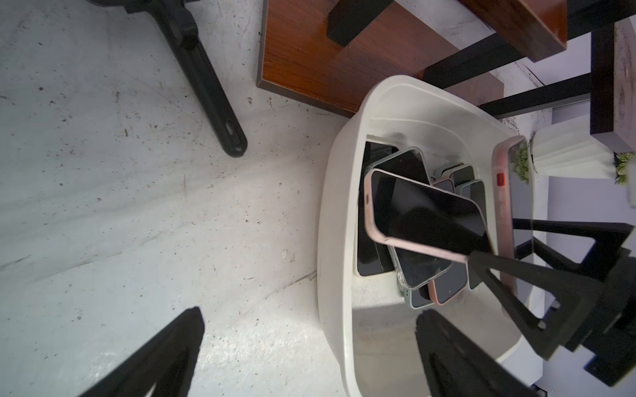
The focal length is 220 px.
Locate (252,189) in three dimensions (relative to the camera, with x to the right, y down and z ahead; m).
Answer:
(-0.057, -0.006, 0.208)

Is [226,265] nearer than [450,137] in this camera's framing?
Yes

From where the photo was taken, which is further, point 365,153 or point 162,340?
point 365,153

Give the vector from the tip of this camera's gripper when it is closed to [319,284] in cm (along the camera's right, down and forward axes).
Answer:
(0.6, 2.8, 11.5)

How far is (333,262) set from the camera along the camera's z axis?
0.589 feet

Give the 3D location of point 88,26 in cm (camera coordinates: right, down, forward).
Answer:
(-15.6, -11.0, 15.4)

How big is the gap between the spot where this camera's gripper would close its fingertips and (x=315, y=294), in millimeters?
152

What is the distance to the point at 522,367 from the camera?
1.698ft

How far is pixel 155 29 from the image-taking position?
17.2cm

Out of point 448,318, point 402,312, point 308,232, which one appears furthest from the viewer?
point 448,318

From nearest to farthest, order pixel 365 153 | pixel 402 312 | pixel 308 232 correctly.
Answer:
1. pixel 308 232
2. pixel 365 153
3. pixel 402 312

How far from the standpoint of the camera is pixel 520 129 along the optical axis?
51.6 centimetres

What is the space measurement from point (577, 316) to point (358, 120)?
0.671 feet

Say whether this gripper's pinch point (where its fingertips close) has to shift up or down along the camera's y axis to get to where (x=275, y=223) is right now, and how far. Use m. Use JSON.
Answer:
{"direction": "up", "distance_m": 0.025}

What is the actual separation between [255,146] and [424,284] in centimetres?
25.5

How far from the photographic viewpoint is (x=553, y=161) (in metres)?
0.507

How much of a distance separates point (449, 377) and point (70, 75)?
0.859 ft

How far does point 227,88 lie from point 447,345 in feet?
0.730

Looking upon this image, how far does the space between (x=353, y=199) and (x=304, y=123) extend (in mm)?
110

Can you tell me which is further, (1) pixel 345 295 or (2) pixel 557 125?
(2) pixel 557 125

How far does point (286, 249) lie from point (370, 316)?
0.470ft

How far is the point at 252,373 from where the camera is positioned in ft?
0.680

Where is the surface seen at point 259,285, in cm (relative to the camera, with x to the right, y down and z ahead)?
(-5.1, 8.0, 21.1)

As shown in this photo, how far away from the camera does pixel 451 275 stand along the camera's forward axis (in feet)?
1.025

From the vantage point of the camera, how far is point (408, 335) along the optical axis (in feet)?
0.957

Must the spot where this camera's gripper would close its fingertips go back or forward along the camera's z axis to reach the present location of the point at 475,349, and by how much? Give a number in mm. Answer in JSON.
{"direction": "back", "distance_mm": 21}

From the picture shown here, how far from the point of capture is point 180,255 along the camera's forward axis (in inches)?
7.09
